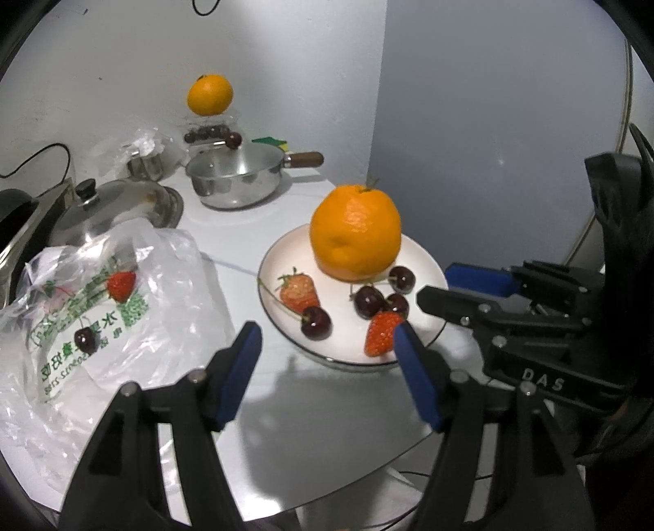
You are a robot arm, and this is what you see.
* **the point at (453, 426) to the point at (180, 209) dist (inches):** 17.3
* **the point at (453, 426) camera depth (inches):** 2.1
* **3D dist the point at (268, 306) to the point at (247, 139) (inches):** 22.1
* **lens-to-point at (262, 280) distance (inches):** 8.8
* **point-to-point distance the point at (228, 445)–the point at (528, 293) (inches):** 9.5
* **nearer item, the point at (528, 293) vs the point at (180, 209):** point at (528, 293)
